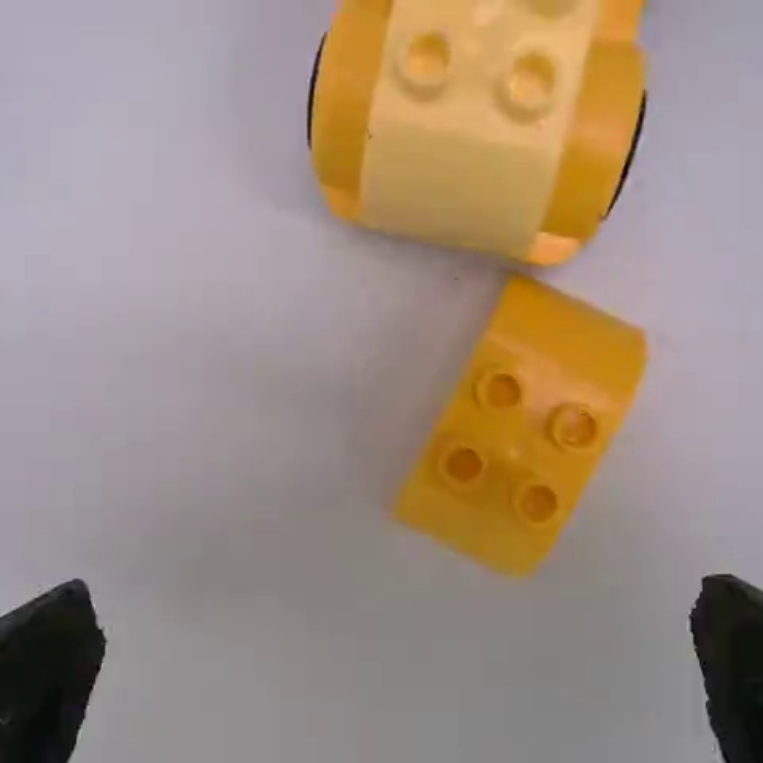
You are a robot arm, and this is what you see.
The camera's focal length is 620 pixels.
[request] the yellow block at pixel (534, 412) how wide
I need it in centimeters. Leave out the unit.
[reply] 3
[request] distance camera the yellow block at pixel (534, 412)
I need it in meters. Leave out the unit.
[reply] 0.12
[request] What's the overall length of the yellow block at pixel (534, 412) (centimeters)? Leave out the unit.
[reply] 6
